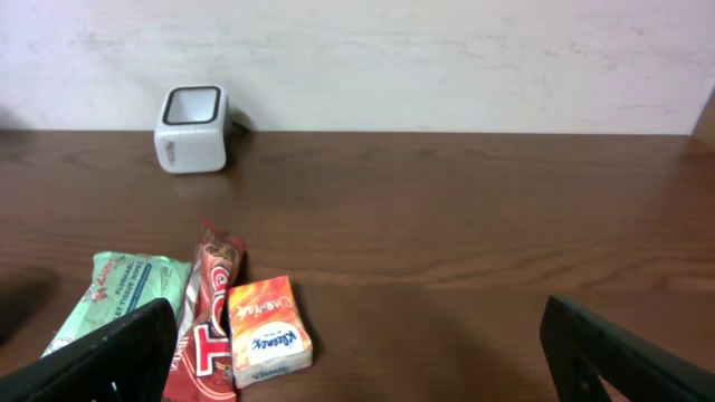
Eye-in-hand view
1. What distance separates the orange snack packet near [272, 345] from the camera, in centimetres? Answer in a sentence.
Relative to the camera, the orange snack packet near [272, 345] sits at a depth of 23.8 centimetres.
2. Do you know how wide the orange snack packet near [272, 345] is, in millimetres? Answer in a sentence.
A gripper closing on the orange snack packet near [272, 345] needs an opening of about 46 millimetres.
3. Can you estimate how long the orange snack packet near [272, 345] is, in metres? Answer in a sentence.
From one end to the other, the orange snack packet near [272, 345] is roughly 0.068 metres.
